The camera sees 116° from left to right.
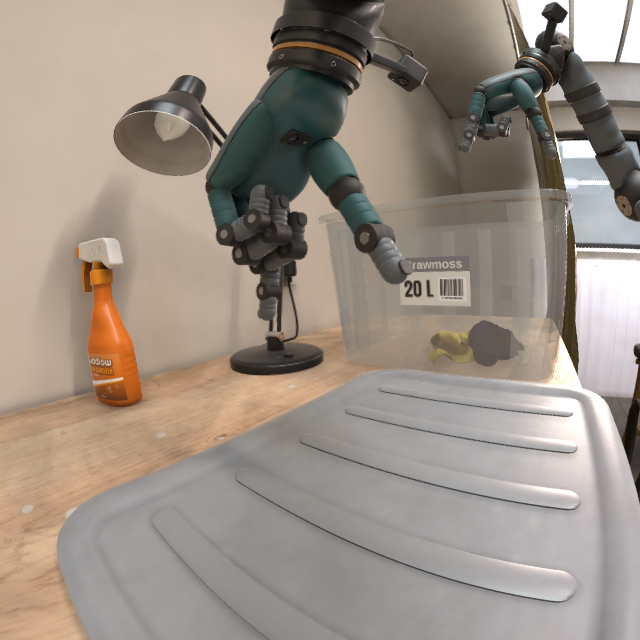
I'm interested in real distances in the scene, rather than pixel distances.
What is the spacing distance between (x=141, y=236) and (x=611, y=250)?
2879 millimetres

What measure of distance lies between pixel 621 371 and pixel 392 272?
114.84 inches

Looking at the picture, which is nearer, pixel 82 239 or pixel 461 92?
pixel 82 239

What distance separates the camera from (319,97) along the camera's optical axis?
0.15m

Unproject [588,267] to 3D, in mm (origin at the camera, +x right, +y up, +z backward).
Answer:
(2111, 413, -1845)

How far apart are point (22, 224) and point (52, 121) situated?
6.95 inches

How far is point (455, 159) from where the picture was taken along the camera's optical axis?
235.7 centimetres

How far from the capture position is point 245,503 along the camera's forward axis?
0.16 m

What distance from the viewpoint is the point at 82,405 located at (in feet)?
1.14

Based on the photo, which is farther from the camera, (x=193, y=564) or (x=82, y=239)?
(x=82, y=239)

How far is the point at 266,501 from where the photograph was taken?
0.17 m

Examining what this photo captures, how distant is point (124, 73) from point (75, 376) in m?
0.54

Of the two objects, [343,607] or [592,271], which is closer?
[343,607]

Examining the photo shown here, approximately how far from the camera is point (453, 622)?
73 millimetres

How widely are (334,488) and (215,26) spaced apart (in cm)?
92.0

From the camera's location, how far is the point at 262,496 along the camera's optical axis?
16.8 centimetres

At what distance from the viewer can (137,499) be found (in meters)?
0.15

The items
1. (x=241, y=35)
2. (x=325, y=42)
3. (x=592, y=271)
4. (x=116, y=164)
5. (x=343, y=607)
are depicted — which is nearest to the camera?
(x=343, y=607)

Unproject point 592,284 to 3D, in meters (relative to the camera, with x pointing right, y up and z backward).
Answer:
(2.138, 0.279, -1.835)

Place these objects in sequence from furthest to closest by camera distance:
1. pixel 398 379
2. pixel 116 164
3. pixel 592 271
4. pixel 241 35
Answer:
pixel 592 271 → pixel 241 35 → pixel 116 164 → pixel 398 379

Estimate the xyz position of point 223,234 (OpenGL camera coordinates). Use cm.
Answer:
(-5.7, 5.1, -17.8)

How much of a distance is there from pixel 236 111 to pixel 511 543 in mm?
819

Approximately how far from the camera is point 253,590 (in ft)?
0.32
